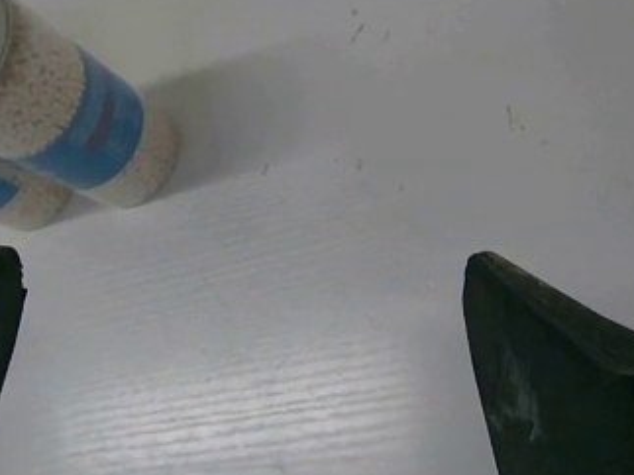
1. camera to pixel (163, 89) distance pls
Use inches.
around 15.7 inches
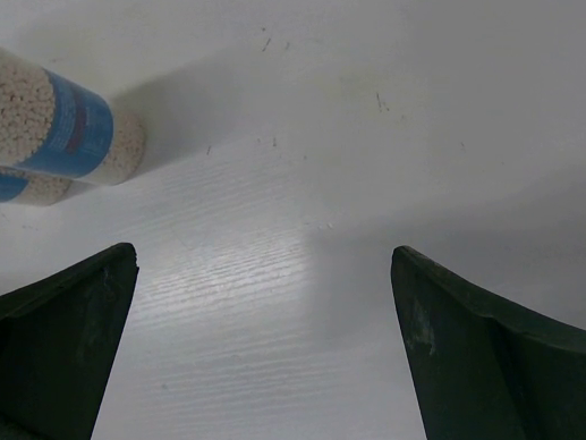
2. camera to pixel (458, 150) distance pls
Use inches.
around 10.3 inches
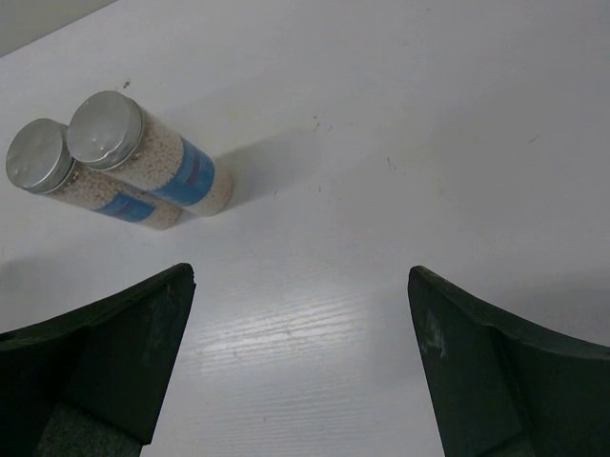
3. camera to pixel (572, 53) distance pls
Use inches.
around 12.8 inches
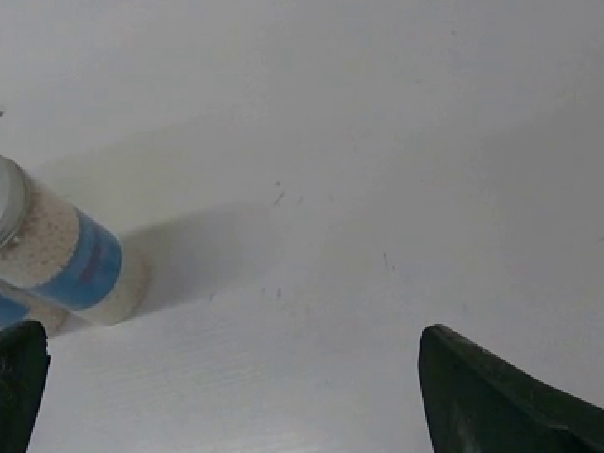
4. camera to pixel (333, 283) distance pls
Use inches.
around 16.1 inches
